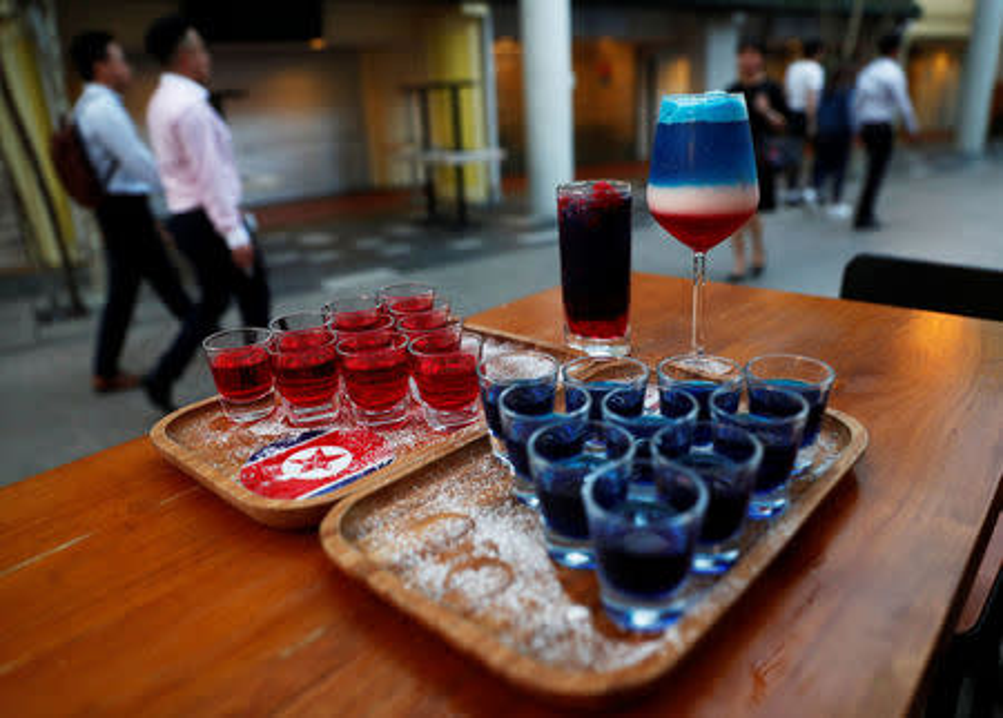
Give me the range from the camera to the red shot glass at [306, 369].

Roughly 52.7 cm.

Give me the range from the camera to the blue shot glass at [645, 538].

Roughly 36.0 cm.

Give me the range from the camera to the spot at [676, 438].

Roughly 41.4 cm.

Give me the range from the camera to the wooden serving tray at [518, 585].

Roughly 39.8 cm.

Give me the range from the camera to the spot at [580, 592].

Roughly 39.2 cm.

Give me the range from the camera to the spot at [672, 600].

Roughly 37.2 cm.

